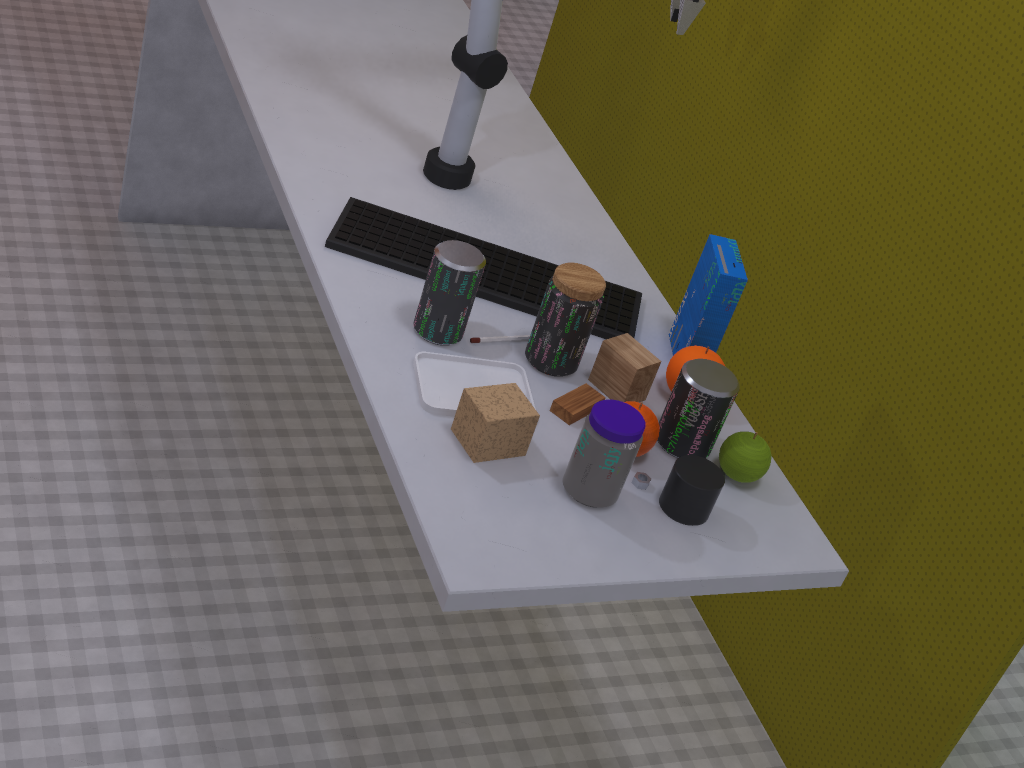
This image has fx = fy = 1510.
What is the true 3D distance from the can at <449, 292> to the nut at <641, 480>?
Around 1.1 feet
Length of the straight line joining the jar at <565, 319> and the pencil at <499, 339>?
Around 0.4 feet
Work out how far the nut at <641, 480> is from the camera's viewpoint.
Around 5.9 feet
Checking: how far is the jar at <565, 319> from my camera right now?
Around 6.2 feet
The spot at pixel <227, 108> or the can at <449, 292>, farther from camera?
The spot at pixel <227, 108>
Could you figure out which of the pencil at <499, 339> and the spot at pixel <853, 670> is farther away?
The spot at pixel <853, 670>
